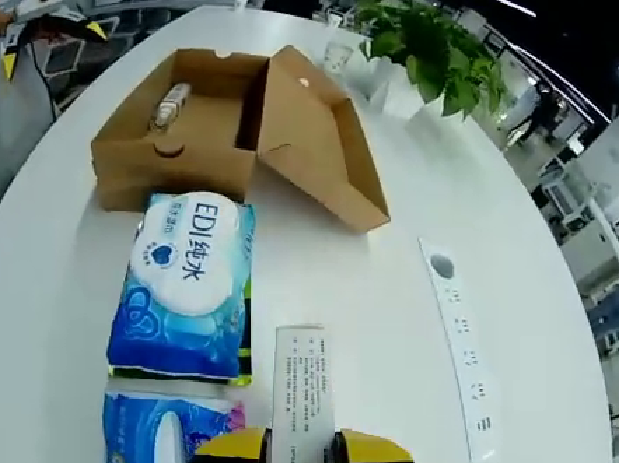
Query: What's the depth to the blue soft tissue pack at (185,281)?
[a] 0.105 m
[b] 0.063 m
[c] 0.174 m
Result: c
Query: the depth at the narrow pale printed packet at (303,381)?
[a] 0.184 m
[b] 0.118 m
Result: b
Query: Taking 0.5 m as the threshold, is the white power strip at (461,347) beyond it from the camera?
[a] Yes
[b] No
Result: b
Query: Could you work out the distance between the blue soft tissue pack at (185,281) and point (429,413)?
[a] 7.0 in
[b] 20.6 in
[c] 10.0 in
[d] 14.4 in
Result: c
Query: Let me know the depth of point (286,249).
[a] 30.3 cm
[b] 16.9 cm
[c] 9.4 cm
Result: a
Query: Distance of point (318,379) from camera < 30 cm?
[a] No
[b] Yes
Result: b
